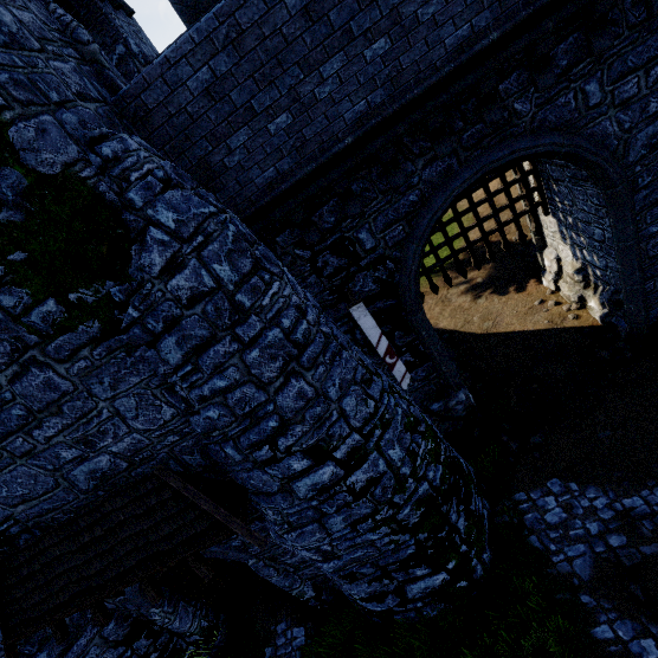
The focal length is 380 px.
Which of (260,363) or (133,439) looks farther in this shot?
(133,439)

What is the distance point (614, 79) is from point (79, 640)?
16115 mm

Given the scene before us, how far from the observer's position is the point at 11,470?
20.0 ft

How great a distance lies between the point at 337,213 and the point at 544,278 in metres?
9.57

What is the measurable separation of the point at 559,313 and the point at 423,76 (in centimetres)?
965

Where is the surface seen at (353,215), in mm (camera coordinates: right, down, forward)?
(482, -2264, 7758)

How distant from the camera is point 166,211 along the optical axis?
15.4 ft

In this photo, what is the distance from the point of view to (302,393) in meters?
5.77

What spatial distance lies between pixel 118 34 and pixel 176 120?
421 cm

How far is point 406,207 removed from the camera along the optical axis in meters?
8.01

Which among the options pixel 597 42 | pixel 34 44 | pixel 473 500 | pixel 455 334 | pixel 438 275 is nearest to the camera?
pixel 34 44

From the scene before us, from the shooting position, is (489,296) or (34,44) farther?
(489,296)

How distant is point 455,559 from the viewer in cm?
783

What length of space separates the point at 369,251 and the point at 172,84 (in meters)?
4.62

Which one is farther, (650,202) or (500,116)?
(650,202)

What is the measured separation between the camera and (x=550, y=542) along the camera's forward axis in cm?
806

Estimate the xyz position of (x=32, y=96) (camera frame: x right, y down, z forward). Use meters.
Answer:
(-3.21, -2.50, 4.14)

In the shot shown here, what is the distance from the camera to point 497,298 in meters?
15.0

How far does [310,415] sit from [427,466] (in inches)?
112

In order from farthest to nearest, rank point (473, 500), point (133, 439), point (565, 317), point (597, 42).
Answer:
point (565, 317)
point (473, 500)
point (597, 42)
point (133, 439)

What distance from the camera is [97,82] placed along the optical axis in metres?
5.96

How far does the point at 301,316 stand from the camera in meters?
5.90

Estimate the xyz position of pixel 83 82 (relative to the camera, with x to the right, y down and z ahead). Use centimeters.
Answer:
(-352, -351, 550)
